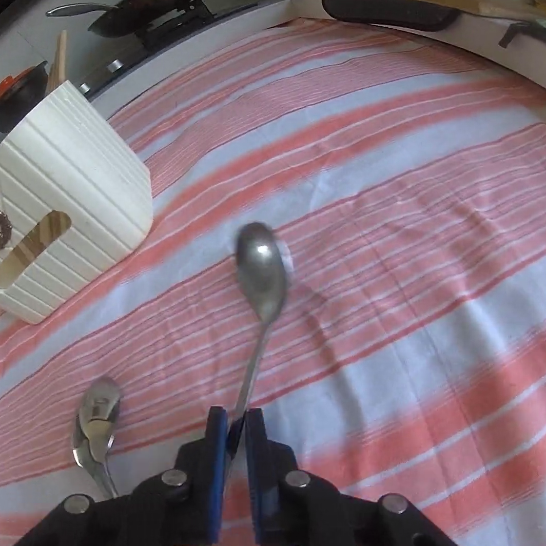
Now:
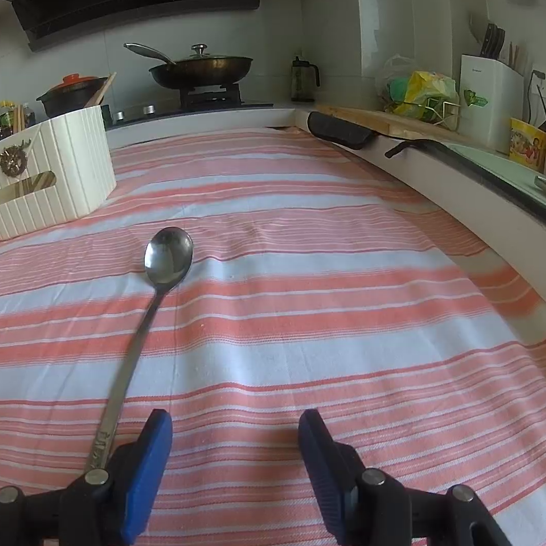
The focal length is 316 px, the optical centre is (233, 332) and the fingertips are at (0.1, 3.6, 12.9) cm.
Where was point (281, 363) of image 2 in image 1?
out of view
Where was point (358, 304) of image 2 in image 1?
out of view
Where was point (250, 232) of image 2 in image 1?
[471, 221]
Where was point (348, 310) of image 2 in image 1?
out of view
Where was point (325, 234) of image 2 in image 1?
[542, 201]
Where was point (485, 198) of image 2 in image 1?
out of view
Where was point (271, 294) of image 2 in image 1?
out of view
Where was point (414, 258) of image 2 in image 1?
out of view
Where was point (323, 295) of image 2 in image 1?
out of view
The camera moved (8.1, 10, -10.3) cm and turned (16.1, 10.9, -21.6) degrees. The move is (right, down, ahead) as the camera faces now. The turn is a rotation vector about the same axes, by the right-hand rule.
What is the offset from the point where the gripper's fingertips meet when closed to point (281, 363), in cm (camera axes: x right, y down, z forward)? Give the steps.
In image 1: out of view, so can't triangulate
Depth ≈ 14.7 cm
Right of the camera = (x - centre x) × depth / focal length = (281 - 233) × 14.7 / 316 = 2.2 cm
Down from the camera = (y - centre y) × depth / focal length = (363 - 332) × 14.7 / 316 = 1.4 cm
Offset = (right, down, depth) - fingertips = (2.2, 1.4, 14.7) - (0.1, 3.6, 12.9) = (2.1, -2.2, 1.8) cm
Between the fingers? no
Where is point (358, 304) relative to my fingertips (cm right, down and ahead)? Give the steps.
In image 1: out of view, so can't triangulate
Depth ≈ 17.3 cm
Right of the camera ≈ 7.3 cm
Down from the camera ≈ -1.6 cm
Offset = (right, down, depth) - fingertips = (7.3, -1.6, 17.3) - (0.1, 3.6, 12.9) = (7.2, -5.2, 4.4) cm
Between the fingers? no
